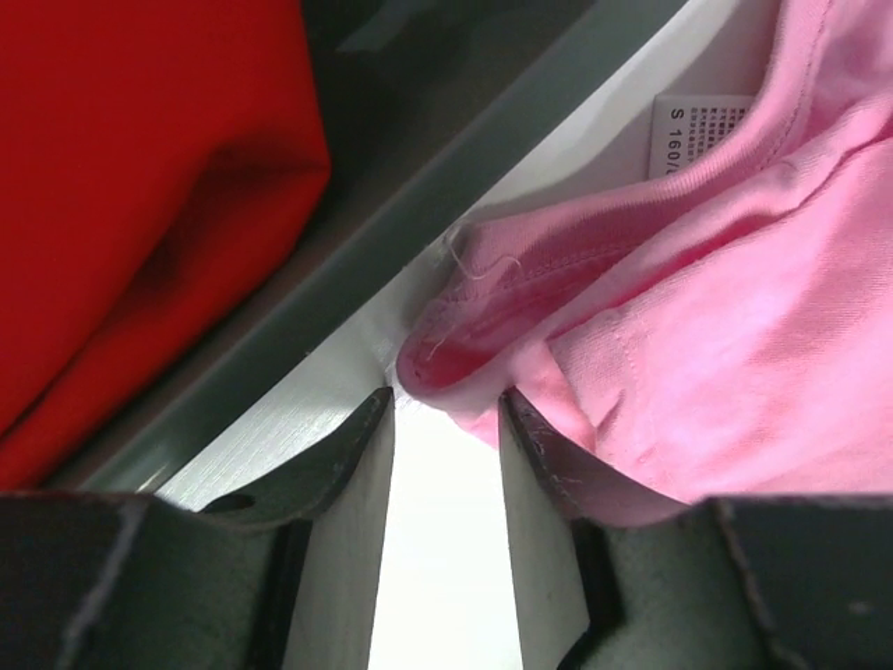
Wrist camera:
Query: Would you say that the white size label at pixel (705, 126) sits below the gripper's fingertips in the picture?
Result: No.
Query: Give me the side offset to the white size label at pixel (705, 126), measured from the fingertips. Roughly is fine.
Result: My estimate is 7 cm right.
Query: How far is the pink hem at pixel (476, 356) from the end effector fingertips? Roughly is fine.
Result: Distance is 2 cm.
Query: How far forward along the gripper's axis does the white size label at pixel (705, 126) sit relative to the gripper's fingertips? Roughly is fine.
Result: Roughly 4 cm.
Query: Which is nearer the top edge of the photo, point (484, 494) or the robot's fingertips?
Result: The robot's fingertips are nearer the top of the photo than point (484, 494).
